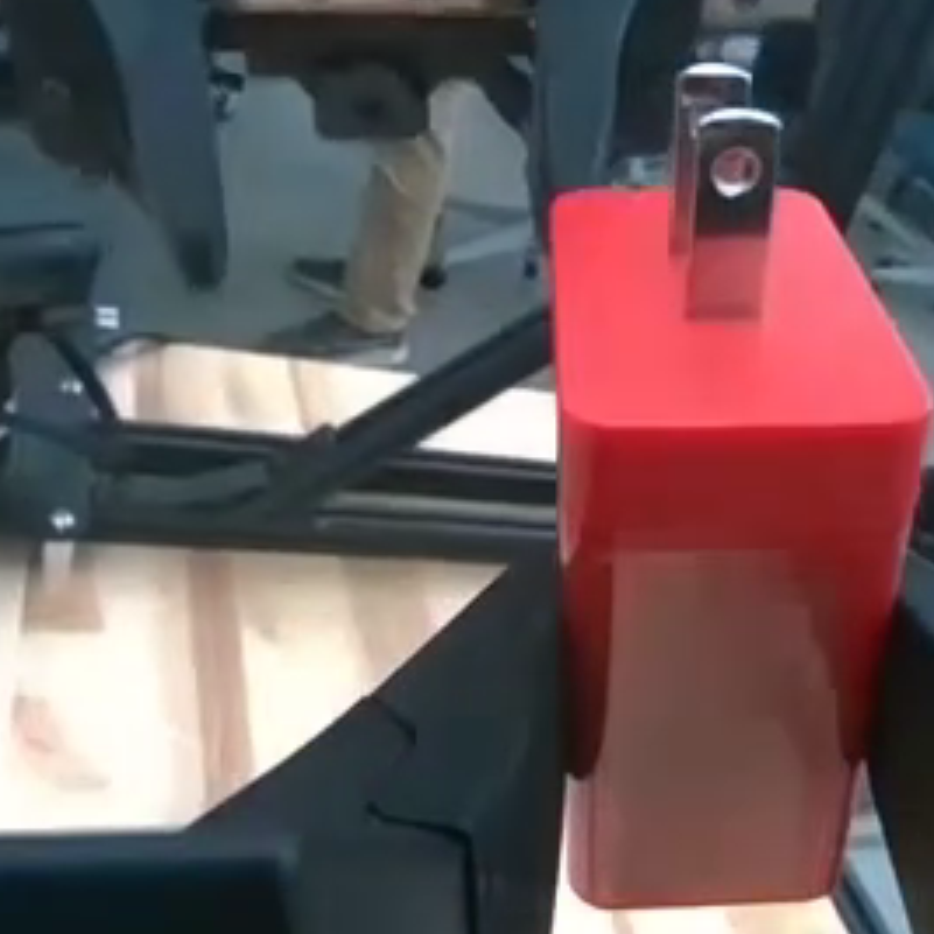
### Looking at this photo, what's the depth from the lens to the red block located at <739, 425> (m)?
~0.082 metres

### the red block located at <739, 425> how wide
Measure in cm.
~2.6 centimetres

